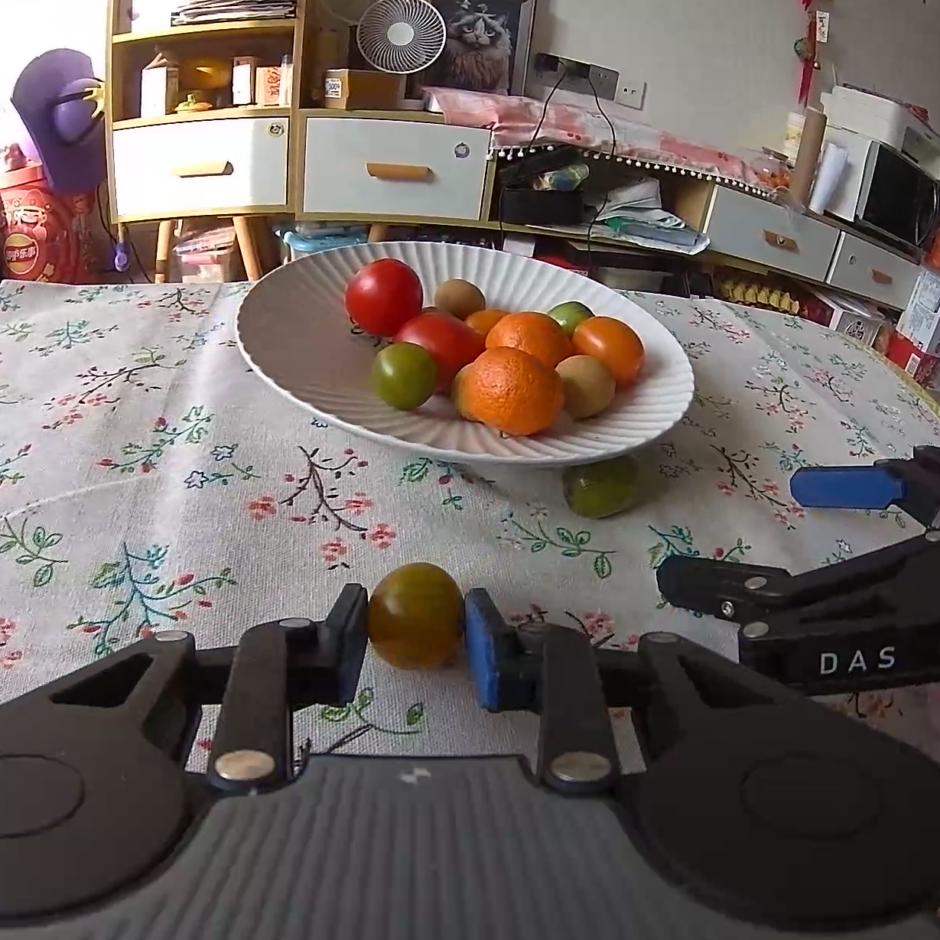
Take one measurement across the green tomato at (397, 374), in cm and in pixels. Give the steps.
True size ≈ 2.6 cm
Edges: (372, 368), (436, 384)
Apparent size = sqrt((436 - 372)^2 + (384 - 368)^2) = 66 px
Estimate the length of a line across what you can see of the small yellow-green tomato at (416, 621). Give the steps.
True size ≈ 2.8 cm
Edges: (416, 562), (416, 670)
Apparent size = 670 - 562 = 108 px
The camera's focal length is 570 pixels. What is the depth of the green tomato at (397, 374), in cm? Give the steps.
Distance = focal length * true size / apparent size = 570 * 2.6 / 66 = 22.5 cm
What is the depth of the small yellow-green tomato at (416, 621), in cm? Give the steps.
Distance = focal length * true size / apparent size = 570 * 2.8 / 108 = 14.8 cm
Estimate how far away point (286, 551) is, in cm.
19.1
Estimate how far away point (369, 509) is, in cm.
20.9
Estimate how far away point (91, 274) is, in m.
1.13
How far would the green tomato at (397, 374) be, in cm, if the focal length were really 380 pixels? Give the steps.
Distance = focal length * true size / apparent size = 380 * 2.6 / 66 = 15.0 cm
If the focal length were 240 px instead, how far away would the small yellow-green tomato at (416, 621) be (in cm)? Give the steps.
Distance = focal length * true size / apparent size = 240 * 2.8 / 108 = 6.2 cm
